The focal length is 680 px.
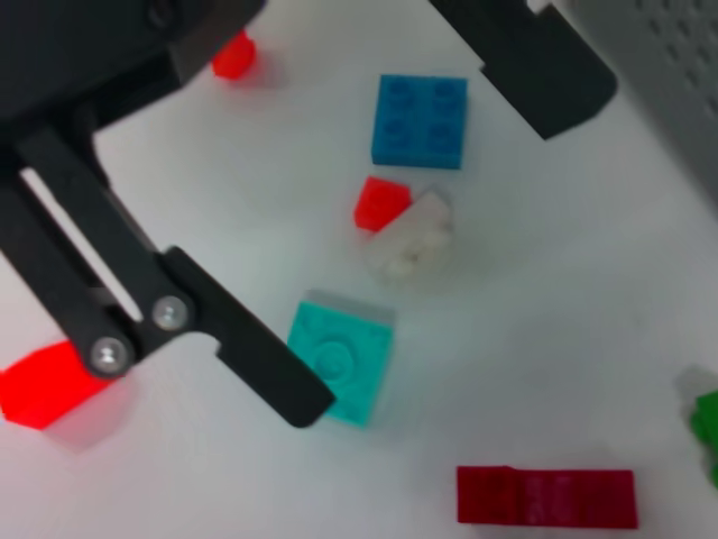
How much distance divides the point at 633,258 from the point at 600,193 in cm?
2.5

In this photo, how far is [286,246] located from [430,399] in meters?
0.072

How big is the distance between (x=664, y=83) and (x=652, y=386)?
92mm

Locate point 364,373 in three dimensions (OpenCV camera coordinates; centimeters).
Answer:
(0.0, 3.1, 20.8)

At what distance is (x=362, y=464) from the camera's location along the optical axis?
20.7cm

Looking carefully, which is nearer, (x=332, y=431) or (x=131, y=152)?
(x=332, y=431)

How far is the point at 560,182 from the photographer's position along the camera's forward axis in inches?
9.20

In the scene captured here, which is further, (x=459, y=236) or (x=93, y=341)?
(x=459, y=236)

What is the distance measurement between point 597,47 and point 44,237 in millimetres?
191

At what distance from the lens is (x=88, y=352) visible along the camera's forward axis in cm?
12.4

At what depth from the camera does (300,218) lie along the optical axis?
238mm

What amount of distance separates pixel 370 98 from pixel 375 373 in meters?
0.105

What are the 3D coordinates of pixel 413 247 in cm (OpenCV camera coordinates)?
(1.5, -0.8, 21.9)

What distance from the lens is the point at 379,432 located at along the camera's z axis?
210 millimetres

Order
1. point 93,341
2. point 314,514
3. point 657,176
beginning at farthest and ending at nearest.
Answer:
point 657,176 → point 314,514 → point 93,341

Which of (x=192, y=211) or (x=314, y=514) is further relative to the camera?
(x=192, y=211)

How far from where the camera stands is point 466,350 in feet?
0.710

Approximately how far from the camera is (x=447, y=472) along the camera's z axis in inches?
8.03

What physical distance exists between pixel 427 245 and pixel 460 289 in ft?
0.060

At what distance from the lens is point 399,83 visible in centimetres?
24.0

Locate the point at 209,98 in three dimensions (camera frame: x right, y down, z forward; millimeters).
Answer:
(-59, -66, 259)

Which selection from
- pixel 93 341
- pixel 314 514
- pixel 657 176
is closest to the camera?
pixel 93 341

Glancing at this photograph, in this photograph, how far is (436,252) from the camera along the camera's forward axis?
227 mm
